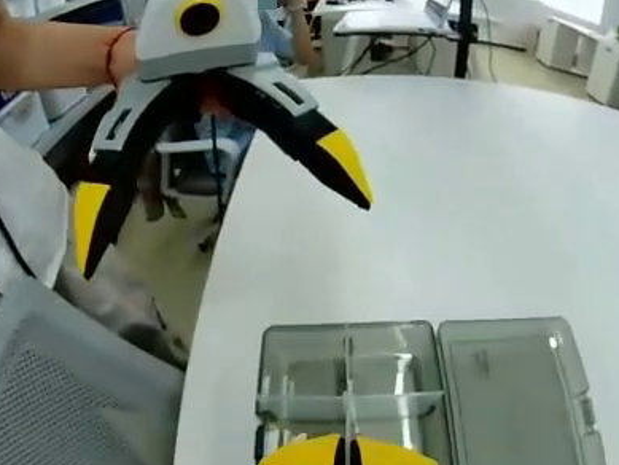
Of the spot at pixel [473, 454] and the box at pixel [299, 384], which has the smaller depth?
spot at pixel [473, 454]

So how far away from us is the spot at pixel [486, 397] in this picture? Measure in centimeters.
17.8

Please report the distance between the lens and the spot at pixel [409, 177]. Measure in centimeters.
39.3

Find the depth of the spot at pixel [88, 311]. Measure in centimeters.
25.8

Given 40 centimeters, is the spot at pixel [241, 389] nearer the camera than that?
yep

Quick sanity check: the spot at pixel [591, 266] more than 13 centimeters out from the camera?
yep

